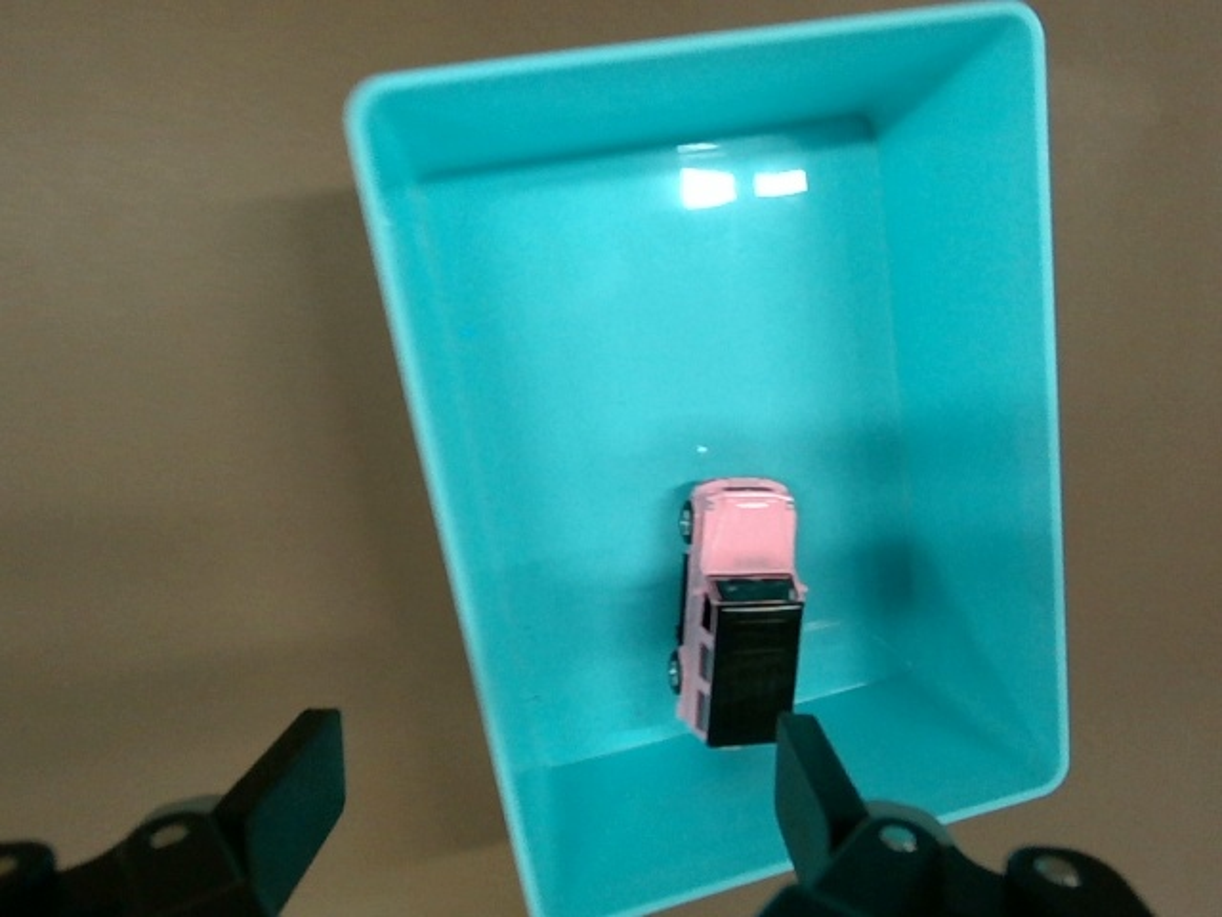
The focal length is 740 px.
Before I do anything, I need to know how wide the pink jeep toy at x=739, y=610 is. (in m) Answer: Approximately 0.059 m
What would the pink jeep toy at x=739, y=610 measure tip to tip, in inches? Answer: Approximately 5.0 in
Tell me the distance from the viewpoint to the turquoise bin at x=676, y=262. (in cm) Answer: Approximately 35.1 cm
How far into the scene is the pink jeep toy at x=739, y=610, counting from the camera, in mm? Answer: Approximately 338 mm
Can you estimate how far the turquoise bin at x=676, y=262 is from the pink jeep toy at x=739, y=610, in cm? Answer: Approximately 16.5 cm
